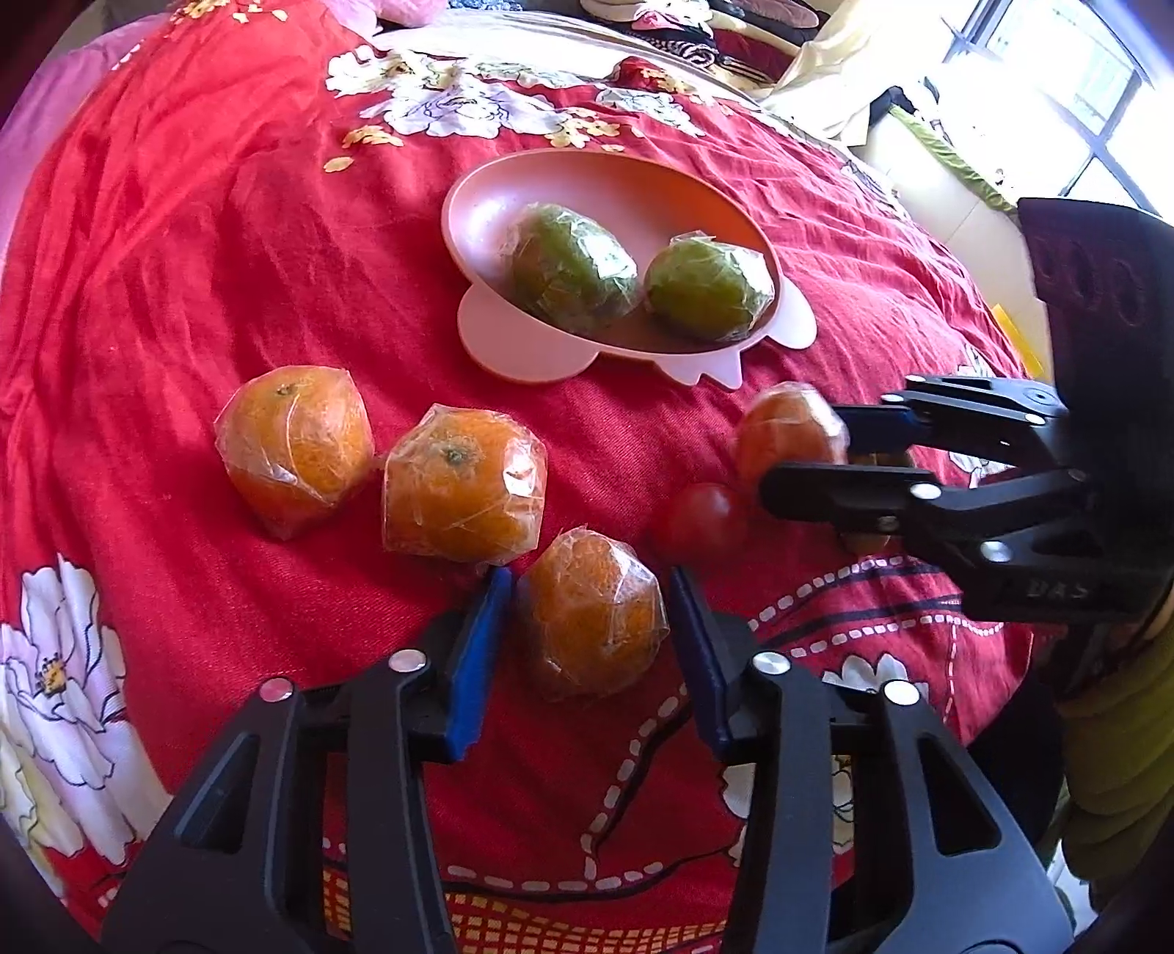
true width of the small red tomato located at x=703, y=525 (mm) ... 28
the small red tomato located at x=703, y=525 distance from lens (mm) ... 127
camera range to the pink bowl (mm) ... 203
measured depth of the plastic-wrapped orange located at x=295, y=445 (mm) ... 87
